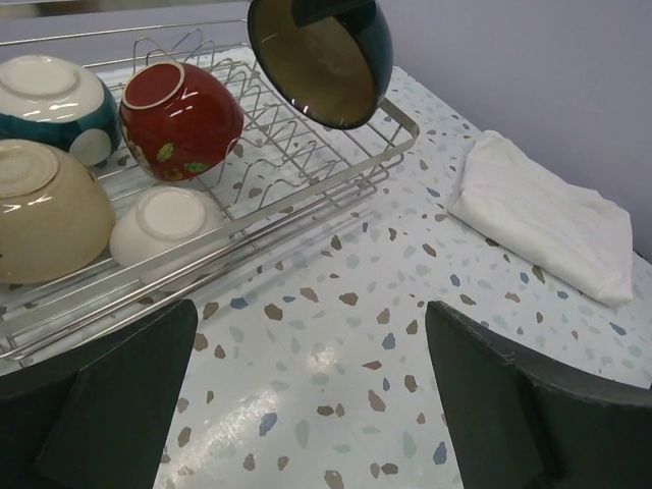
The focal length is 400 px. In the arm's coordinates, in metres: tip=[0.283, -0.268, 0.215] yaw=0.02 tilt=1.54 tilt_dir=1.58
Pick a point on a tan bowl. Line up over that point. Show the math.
Tan bowl: pixel (57, 218)
Going straight down, the gripper lands at: (257, 446)
Offset right in the image: about -0.166 m
Offset up in the image: about 0.124 m
Image right, in the arm's axes = (cos(yaw), sin(yaw)) = (cos(0.02), sin(0.02)) = (1.000, 0.020)
Image up, in the arm's axes = (-sin(yaw), cos(yaw)) = (-0.020, 1.000)
Move = offset right * image right + offset up * image up = -0.166 * (1.000, 0.020) + 0.124 * (-0.020, 1.000) = (-0.168, 0.121) m
Target = tip + move = (0.283, -0.268) + (-0.168, 0.121) = (0.115, -0.147) m
Distance to move = sqrt((-0.168)^2 + 0.121^2) = 0.207 m
Lined up to begin with (within 0.02 m)? 0.207 >= 0.02, so no
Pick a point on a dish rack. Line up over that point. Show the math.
Dish rack: pixel (292, 172)
Going straight down, the gripper lands at: (257, 446)
Offset right in the image: about 0.008 m
Offset up in the image: about 0.305 m
Image right, in the arm's axes = (cos(yaw), sin(yaw)) = (cos(0.02), sin(0.02)) = (1.000, 0.020)
Image up, in the arm's axes = (-sin(yaw), cos(yaw)) = (-0.020, 1.000)
Move = offset right * image right + offset up * image up = 0.008 * (1.000, 0.020) + 0.305 * (-0.020, 1.000) = (0.002, 0.305) m
Target = tip + move = (0.283, -0.268) + (0.002, 0.305) = (0.285, 0.037) m
Distance to move = sqrt(0.002^2 + 0.305^2) = 0.305 m
Lined up to begin with (within 0.02 m)? 0.305 >= 0.02, so no
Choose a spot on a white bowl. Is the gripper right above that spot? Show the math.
White bowl: pixel (168, 216)
Going straight down, the gripper lands at: (257, 446)
Offset right in the image: about -0.094 m
Offset up in the image: about 0.148 m
Image right, in the arm's axes = (cos(yaw), sin(yaw)) = (cos(0.02), sin(0.02)) = (1.000, 0.020)
Image up, in the arm's axes = (-sin(yaw), cos(yaw)) = (-0.020, 1.000)
Move = offset right * image right + offset up * image up = -0.094 * (1.000, 0.020) + 0.148 * (-0.020, 1.000) = (-0.097, 0.146) m
Target = tip + move = (0.283, -0.268) + (-0.097, 0.146) = (0.186, -0.122) m
Distance to move = sqrt((-0.097)^2 + 0.146^2) = 0.175 m
Lined up (within 0.02 m)? 0.175 >= 0.02, so no
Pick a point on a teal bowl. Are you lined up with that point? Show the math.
Teal bowl: pixel (329, 66)
Going straight down, the gripper lands at: (257, 446)
Offset right in the image: about 0.016 m
Offset up in the image: about 0.262 m
Image right, in the arm's axes = (cos(yaw), sin(yaw)) = (cos(0.02), sin(0.02)) = (1.000, 0.020)
Image up, in the arm's axes = (-sin(yaw), cos(yaw)) = (-0.020, 1.000)
Move = offset right * image right + offset up * image up = 0.016 * (1.000, 0.020) + 0.262 * (-0.020, 1.000) = (0.011, 0.262) m
Target = tip + move = (0.283, -0.268) + (0.011, 0.262) = (0.294, -0.006) m
Distance to move = sqrt(0.011^2 + 0.262^2) = 0.262 m
Lined up (within 0.02 m)? 0.262 >= 0.02, so no
